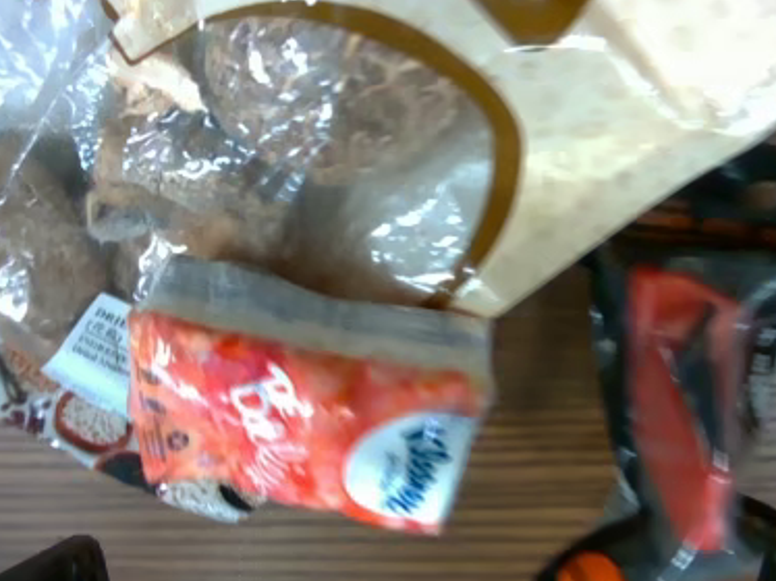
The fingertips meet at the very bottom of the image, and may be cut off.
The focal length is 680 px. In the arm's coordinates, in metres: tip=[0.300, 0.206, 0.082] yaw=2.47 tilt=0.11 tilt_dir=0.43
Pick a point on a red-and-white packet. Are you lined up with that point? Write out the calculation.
Red-and-white packet: at (310, 397)
Where the gripper would land: (441, 413)
Offset right in the picture ~ -0.025 m
Offset up in the picture ~ 0.004 m
Picture right, in the arm's axes = (cos(yaw), sin(yaw)) = (cos(2.47), sin(2.47)) = (-0.783, 0.622)
Picture up, in the arm's axes = (-sin(yaw), cos(yaw)) = (-0.622, -0.783)
Move = offset right * picture right + offset up * picture up = -0.025 * (-0.783, 0.622) + 0.004 * (-0.622, -0.783) = (0.017, -0.019) m
New position = tip + move = (0.300, 0.206) + (0.017, -0.019) = (0.317, 0.187) m
Length of the move = sqrt(0.017**2 + (-0.019)**2) = 0.025 m
Lined up (within 0.02 m)? 0.025 >= 0.02, so no
